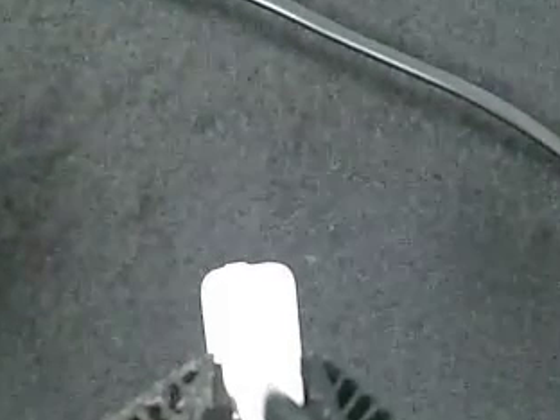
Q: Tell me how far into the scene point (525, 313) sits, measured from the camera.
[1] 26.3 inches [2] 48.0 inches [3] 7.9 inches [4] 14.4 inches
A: 3
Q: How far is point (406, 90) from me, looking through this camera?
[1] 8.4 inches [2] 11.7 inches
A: 1
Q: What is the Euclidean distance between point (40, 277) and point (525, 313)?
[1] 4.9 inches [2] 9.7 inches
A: 1
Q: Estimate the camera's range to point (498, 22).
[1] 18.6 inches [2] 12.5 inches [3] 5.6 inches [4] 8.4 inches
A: 4
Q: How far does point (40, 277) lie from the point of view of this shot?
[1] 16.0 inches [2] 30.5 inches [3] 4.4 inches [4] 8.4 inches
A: 4
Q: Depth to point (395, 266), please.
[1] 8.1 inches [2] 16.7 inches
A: 1
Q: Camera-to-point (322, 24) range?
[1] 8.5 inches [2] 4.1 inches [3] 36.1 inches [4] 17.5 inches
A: 1
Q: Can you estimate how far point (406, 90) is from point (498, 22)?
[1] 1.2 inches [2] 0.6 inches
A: 1
